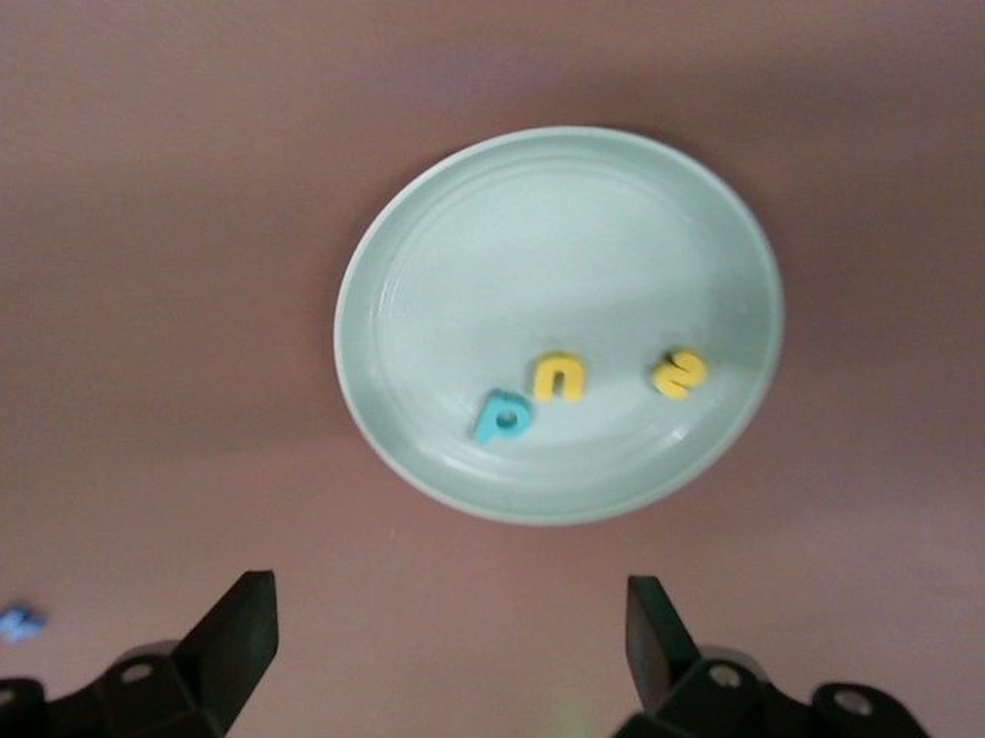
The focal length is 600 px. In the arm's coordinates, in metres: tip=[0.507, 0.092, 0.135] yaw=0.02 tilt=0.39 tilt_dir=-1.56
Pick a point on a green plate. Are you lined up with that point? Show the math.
Green plate: at (404, 246)
Where the gripper would land: (471, 352)
Gap right in the picture ≈ -0.028 m
Gap up in the picture ≈ 0.056 m
Picture right, in the arm's axes = (cos(yaw), sin(yaw)) = (cos(0.02), sin(0.02)) = (1.000, 0.020)
Picture up, in the arm's axes = (-sin(yaw), cos(yaw)) = (-0.020, 1.000)
Move = gap right · picture right + gap up · picture up = -0.028 · (1.000, 0.020) + 0.056 · (-0.020, 1.000) = (-0.029, 0.055) m
Target = tip + move = (0.507, 0.092) + (-0.029, 0.055) = (0.478, 0.147) m
Distance to move = √((-0.029)² + 0.055²) = 0.062 m
Lined up (within 0.02 m)? 0.062 ≥ 0.02, so no
